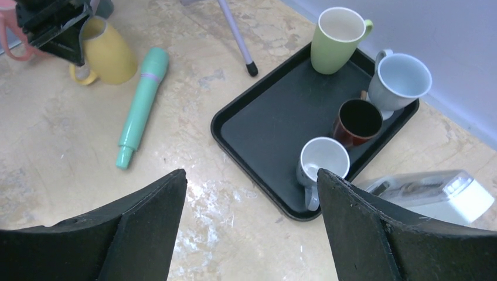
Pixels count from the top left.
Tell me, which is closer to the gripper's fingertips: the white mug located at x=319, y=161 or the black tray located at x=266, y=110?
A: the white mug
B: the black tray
A
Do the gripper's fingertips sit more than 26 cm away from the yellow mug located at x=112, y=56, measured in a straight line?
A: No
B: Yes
B
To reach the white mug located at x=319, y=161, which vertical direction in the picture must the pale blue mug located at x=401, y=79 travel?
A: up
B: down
B
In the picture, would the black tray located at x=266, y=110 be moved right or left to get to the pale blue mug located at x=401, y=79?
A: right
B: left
A
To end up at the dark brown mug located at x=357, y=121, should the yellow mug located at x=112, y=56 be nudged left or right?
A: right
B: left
A
